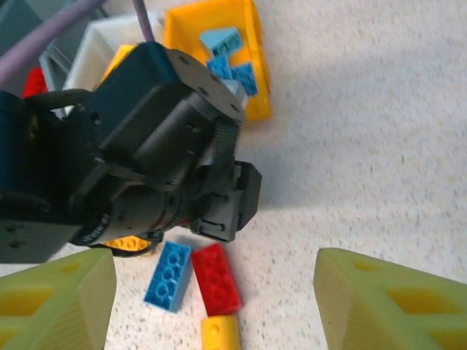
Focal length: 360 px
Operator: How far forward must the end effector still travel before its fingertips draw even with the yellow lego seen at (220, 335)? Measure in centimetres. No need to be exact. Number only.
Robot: 14
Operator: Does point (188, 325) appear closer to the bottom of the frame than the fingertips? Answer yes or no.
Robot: Yes.
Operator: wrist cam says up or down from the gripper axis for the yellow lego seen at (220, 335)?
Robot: down
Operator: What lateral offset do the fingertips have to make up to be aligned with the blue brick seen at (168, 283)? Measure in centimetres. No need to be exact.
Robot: left 4
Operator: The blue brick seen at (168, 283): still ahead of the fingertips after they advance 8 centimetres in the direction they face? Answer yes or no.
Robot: Yes.
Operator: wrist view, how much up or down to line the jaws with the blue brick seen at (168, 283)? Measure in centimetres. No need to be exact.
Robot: down 23
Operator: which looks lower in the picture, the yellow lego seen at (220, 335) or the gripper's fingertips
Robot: The yellow lego seen at (220, 335).
